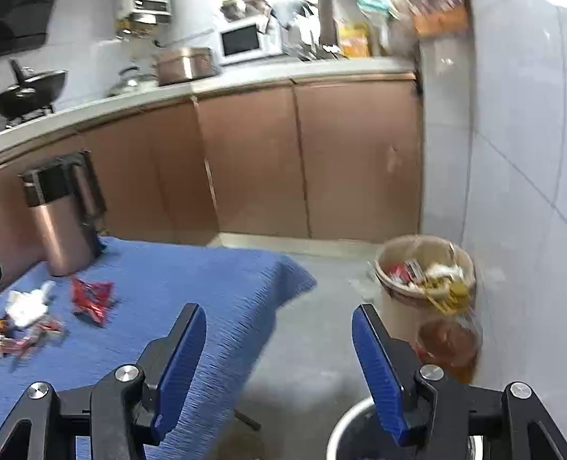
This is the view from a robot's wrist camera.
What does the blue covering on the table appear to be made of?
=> Fabric or cloth.
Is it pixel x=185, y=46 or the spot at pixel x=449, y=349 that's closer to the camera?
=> The spot at pixel x=449, y=349
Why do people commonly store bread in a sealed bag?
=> A sealed bag helps to keep the bread from drying out.
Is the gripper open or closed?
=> The gripper is open.
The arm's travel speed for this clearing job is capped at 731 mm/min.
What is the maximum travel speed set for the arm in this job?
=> The maximum travel speed is 731 mm/min.
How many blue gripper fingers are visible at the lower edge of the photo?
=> Two blue gripper fingers are visible.
